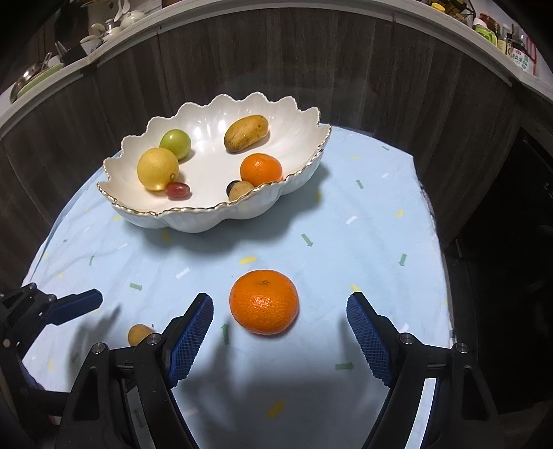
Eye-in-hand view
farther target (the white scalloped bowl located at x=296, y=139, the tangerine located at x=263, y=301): white scalloped bowl
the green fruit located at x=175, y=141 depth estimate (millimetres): 250
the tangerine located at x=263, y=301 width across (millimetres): 46
